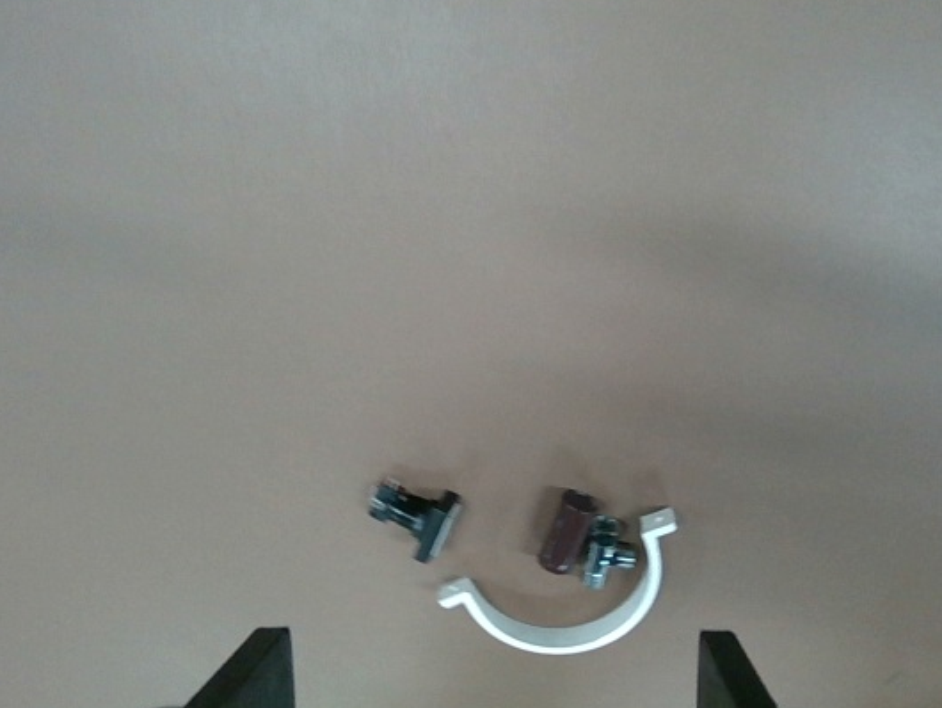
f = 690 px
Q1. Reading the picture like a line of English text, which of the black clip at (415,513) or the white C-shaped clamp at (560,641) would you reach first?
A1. the black clip

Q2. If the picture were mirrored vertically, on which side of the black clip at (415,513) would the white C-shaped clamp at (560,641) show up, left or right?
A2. right

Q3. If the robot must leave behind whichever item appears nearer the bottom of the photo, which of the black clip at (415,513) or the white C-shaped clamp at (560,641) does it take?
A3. the black clip

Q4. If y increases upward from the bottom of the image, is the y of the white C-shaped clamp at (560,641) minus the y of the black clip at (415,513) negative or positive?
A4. negative

